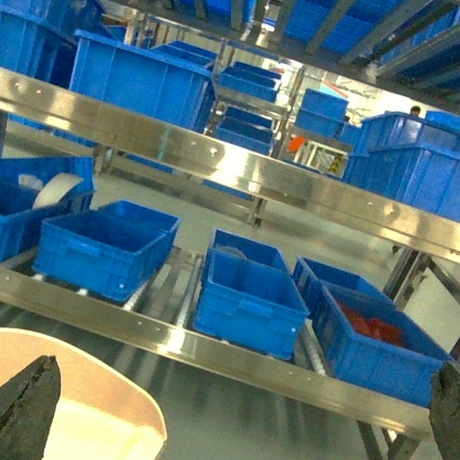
need to line up on the pale beige plastic tray at [107, 439], how much each way
Tell me briefly. Answer: I'd say 8 cm left and 21 cm down.
What is the forward (approach-axis) distance from the jaw tips to the pale beige plastic tray at [107, 439]? Tell me briefly. Answer: The pale beige plastic tray at [107, 439] is 13 cm ahead.
